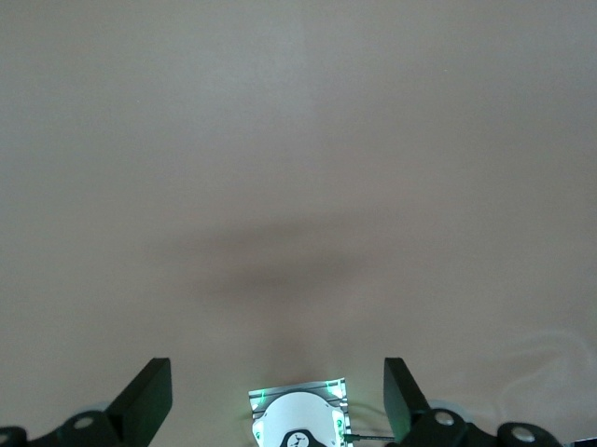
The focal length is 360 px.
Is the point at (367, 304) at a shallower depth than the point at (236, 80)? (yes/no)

no

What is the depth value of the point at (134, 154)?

~58.1 centimeters

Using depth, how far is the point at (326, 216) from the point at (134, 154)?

~33.1 centimeters

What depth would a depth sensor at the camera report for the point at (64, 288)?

~63.0 centimeters

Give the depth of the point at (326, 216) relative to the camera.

~63.1 centimeters

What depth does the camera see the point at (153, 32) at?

~53.6 centimeters

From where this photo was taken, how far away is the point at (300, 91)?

~57.5 centimeters

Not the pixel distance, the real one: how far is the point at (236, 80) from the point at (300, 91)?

~10.2 centimeters

